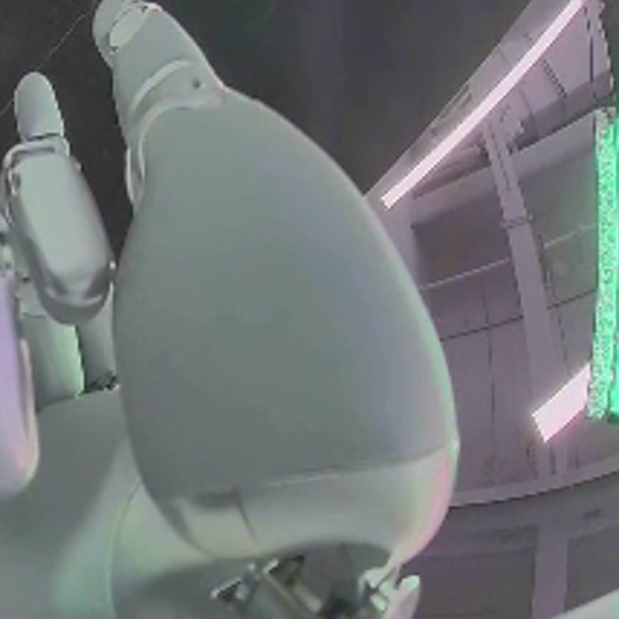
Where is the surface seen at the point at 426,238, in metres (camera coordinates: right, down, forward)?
(0.936, -0.396, 3.151)

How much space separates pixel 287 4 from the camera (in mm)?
876

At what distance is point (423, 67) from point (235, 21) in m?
0.582

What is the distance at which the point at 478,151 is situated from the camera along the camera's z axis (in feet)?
9.372

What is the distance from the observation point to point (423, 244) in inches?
124.39

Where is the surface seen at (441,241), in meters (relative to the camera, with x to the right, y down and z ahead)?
(1.028, -0.361, 3.073)

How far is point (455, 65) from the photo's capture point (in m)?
1.103

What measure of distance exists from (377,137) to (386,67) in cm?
22.0

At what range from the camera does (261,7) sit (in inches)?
33.96

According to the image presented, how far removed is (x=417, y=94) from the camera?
3.805 ft

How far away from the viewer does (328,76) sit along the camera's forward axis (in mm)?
1063

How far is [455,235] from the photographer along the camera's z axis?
9.868 ft

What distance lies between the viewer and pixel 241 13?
0.856 m

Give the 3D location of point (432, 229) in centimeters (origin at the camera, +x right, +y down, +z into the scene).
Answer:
(98.1, -44.3, 312.8)
